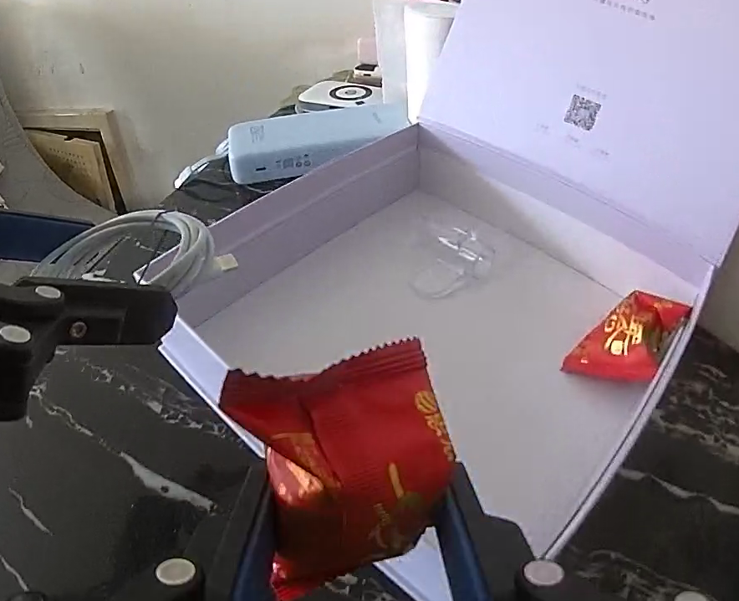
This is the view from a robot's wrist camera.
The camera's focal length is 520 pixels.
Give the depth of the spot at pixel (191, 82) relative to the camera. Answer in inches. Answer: 27.1in.
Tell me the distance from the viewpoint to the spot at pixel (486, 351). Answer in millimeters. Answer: Approximately 272mm.
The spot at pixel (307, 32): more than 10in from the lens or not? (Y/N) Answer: Y
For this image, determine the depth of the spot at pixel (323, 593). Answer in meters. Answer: 0.185m from the camera.
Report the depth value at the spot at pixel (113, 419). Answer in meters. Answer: Looks like 0.245m.
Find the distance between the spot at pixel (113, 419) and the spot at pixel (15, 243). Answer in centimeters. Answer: Close to 12.2cm.
